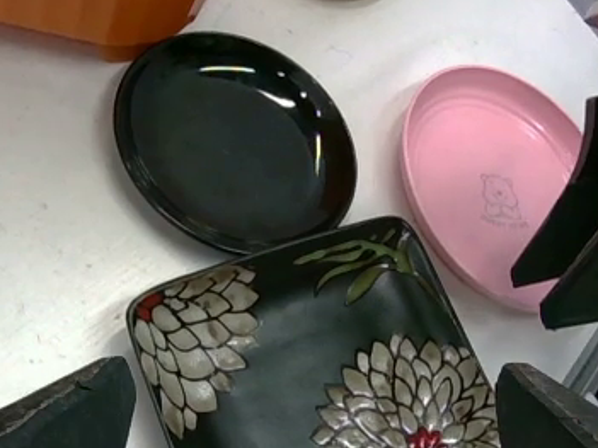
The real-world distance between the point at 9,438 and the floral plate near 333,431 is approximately 27.9 centimeters.
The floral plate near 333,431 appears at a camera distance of 35.7 centimeters.
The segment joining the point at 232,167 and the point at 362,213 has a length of 9.2 centimeters.
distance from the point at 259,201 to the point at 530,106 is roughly 26.5 centimeters
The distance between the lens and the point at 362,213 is 44.2 centimeters.
